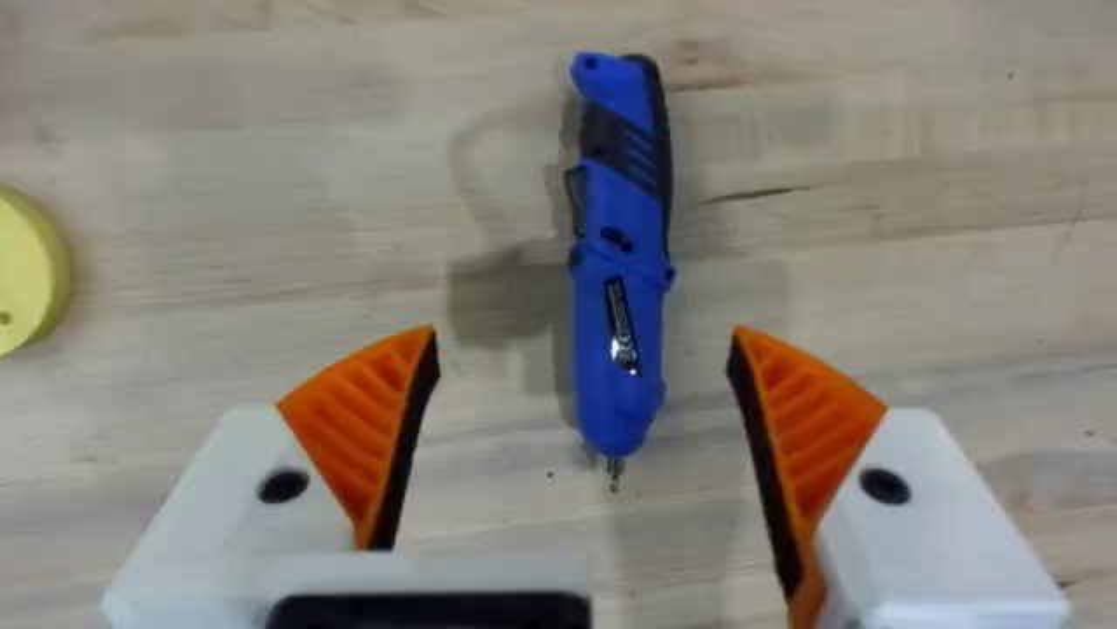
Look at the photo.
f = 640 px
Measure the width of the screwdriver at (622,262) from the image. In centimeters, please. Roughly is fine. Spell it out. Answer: five centimetres
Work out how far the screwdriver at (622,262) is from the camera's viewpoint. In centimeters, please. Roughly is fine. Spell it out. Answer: thirty-two centimetres
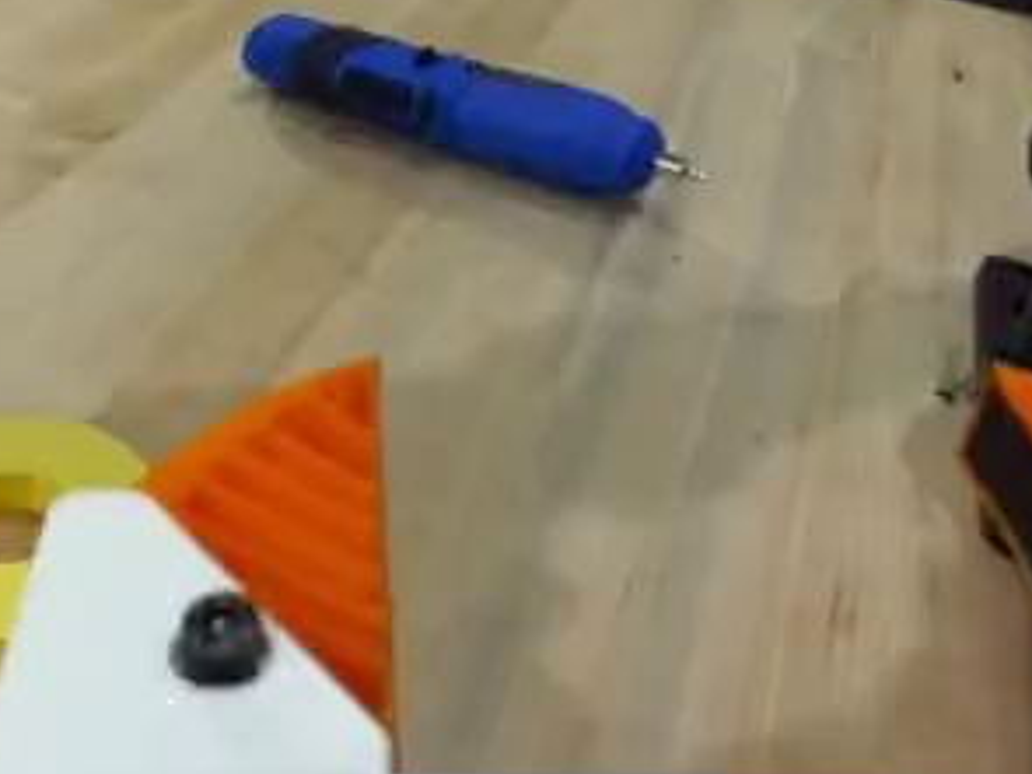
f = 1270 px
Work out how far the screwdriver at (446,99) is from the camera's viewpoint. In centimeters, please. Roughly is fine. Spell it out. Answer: fifty-nine centimetres
